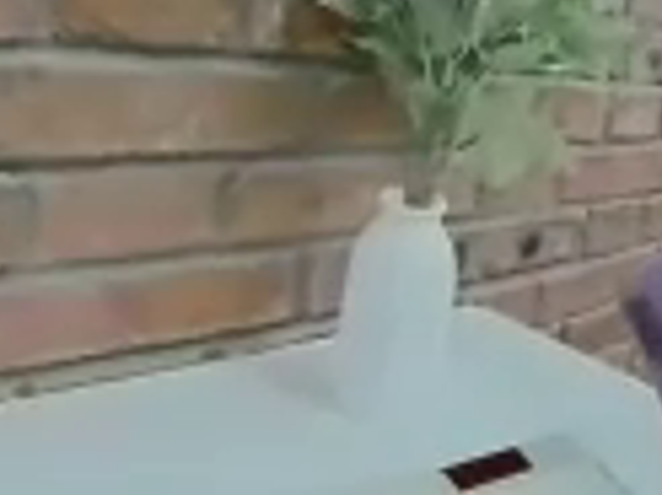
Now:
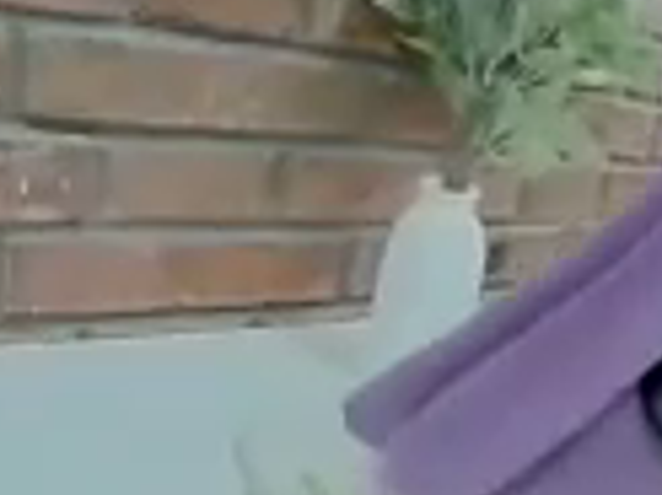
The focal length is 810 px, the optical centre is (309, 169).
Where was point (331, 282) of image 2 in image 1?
[288, 301]
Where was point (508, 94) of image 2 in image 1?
[470, 94]
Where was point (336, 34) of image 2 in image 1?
[277, 38]
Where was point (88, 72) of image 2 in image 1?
[6, 103]
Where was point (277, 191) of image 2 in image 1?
[223, 212]
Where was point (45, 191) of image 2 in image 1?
out of view
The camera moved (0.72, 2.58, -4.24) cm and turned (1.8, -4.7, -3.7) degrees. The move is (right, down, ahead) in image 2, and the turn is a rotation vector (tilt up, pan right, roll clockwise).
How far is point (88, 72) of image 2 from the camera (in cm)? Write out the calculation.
Same point in image 1: (6, 103)
Lens distortion: too large to triangulate
Estimated depth ≈ 44.1 cm
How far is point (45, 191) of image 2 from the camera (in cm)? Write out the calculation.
Same point in image 1: out of view, so can't triangulate
Estimated depth ≈ 44.4 cm
